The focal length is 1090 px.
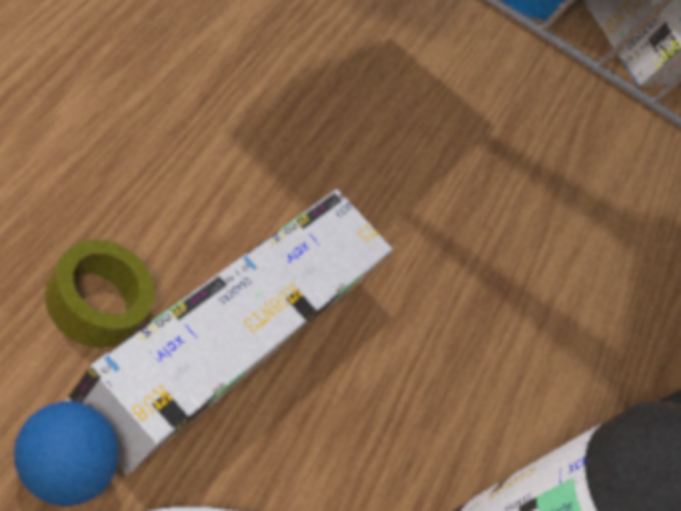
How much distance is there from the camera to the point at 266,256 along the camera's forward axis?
1.703 ft

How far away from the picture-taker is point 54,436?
41.0 centimetres

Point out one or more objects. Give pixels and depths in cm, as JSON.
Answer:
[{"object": "ball", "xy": [66, 454], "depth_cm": 40.9}, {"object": "box", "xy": [228, 328], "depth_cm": 48.5}]

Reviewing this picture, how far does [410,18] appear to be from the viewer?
2.449ft

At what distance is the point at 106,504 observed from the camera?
45.0 centimetres

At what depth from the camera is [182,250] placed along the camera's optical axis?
544 mm

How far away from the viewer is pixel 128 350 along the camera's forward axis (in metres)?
0.45

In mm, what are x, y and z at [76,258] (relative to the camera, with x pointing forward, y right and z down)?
(486, -120, 1)

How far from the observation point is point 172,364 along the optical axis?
1.506ft

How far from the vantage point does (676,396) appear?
624 millimetres
